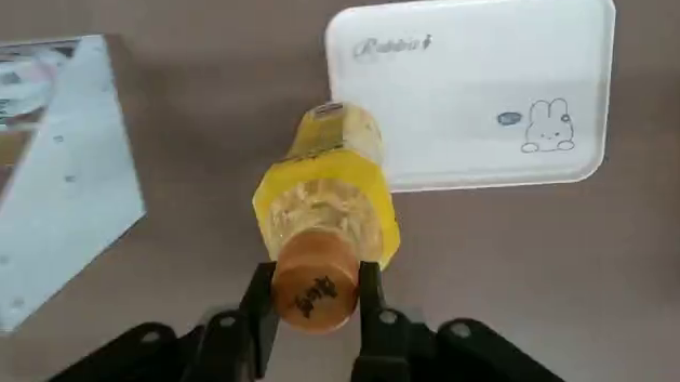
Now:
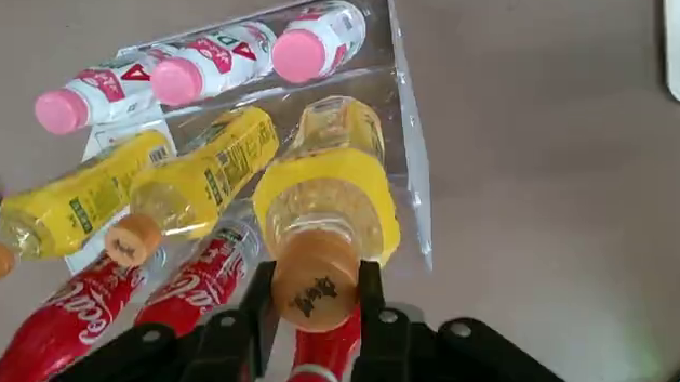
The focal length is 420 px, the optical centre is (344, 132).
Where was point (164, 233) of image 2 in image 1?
out of view
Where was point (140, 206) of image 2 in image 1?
out of view
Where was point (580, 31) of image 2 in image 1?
[270, 113]
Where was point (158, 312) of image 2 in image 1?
out of view
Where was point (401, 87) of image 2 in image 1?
[31, 150]
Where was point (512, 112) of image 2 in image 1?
[217, 175]
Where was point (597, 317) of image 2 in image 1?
[300, 370]
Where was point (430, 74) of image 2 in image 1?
[143, 130]
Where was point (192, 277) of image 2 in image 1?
out of view
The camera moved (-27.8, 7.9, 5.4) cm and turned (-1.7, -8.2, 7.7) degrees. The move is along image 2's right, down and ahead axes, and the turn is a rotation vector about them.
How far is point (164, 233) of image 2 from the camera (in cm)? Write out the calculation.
Same point in image 1: out of view, so can't triangulate
Estimated depth ≈ 28.4 cm
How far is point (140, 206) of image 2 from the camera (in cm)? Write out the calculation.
Same point in image 1: out of view, so can't triangulate
Estimated depth ≈ 28.6 cm
